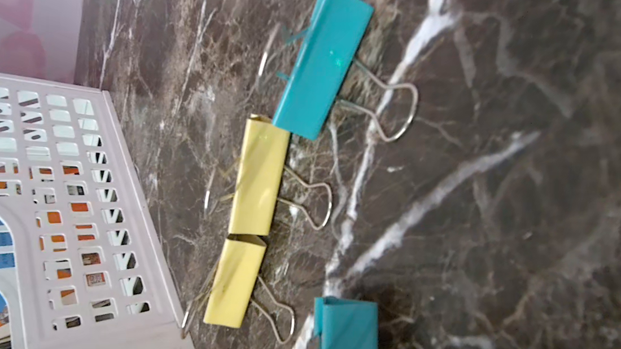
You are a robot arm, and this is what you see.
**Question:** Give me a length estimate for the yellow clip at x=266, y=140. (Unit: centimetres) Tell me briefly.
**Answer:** My estimate is 5.1 cm.

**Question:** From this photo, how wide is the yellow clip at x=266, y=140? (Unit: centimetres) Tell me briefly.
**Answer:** It measures about 2.0 cm.

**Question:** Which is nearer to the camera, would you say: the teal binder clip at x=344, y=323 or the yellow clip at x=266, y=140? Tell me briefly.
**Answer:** the teal binder clip

